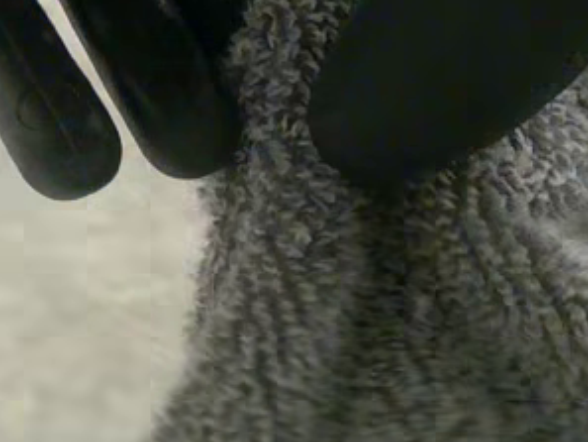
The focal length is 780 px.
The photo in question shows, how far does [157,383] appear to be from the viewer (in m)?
0.58

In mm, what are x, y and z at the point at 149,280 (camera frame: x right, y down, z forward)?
(-108, 44, 584)

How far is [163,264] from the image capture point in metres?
0.59

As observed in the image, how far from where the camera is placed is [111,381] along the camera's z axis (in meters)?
0.57

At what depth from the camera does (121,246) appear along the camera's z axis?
0.58 m

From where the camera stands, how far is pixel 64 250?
57.2 cm

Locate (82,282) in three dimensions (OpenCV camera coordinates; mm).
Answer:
(-156, 45, 573)

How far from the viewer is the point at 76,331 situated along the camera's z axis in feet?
1.87

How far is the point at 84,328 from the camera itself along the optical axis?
1.876 ft

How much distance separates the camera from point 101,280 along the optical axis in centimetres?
57.6

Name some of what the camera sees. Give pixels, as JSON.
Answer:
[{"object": "towel", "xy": [476, 397]}]
